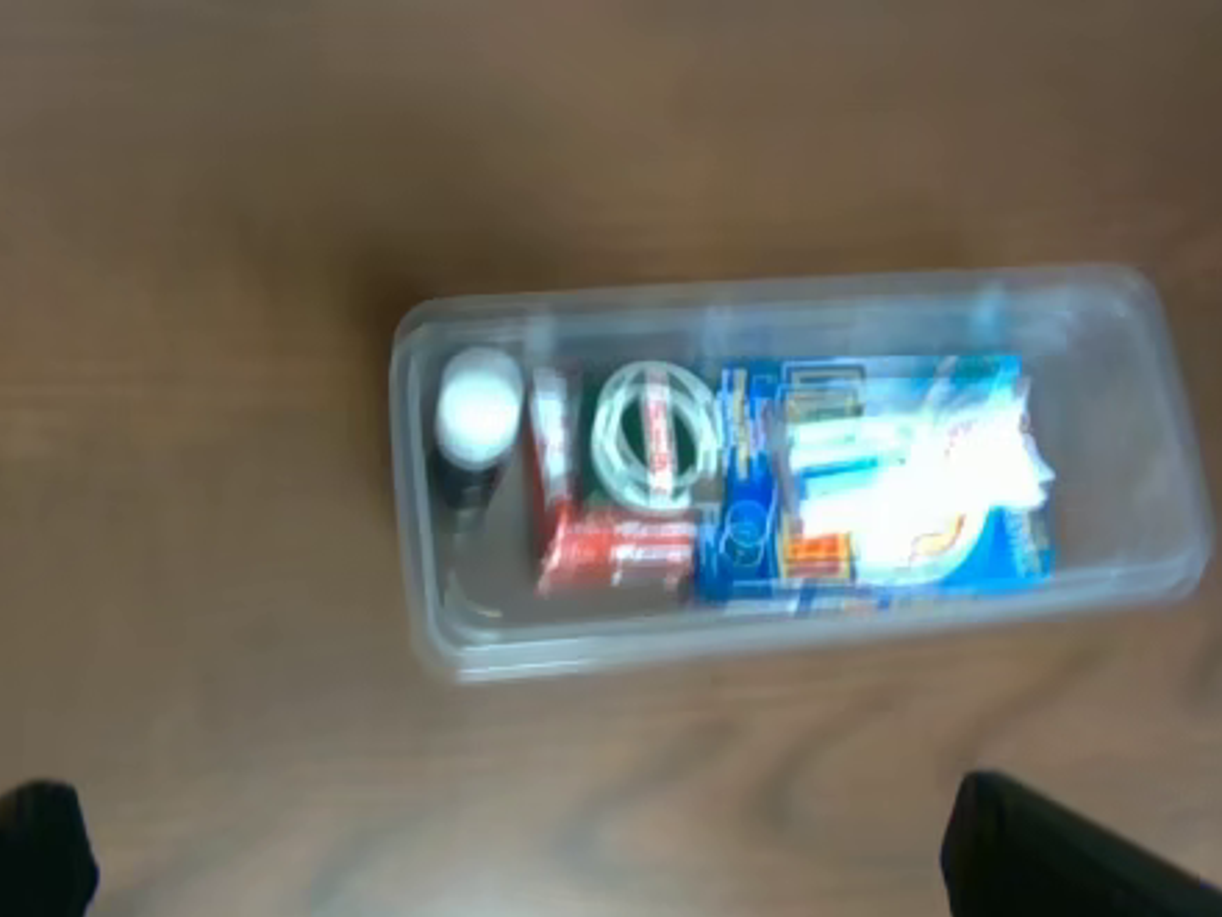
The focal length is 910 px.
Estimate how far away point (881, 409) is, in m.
0.408
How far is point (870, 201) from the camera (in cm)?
48.4
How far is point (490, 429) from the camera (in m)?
0.317
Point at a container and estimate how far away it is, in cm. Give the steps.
Pixel: (1073, 318)
Edge pixels: (398, 495), (1189, 420)
Span in the image = sqrt((1189 - 398)**2 + (495 - 420)**2) = 795 px
Physical span ~ 32.1 cm
Distance from the camera = focal length * physical span / span in the image = 910 * 32.1 / 795 = 36.7 cm
